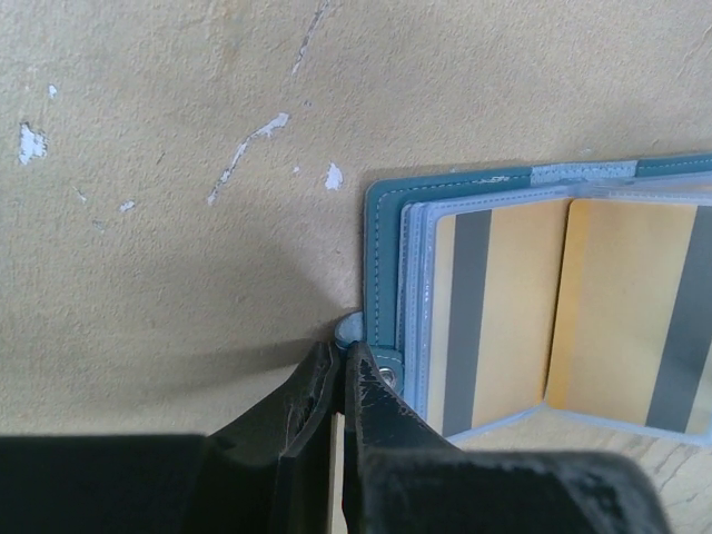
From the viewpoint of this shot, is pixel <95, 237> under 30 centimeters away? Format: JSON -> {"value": true}
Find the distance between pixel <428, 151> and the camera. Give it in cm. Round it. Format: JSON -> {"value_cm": 14}
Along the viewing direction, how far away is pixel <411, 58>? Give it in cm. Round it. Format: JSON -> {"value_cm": 13}
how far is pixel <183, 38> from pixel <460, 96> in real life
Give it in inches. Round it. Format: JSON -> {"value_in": 3}
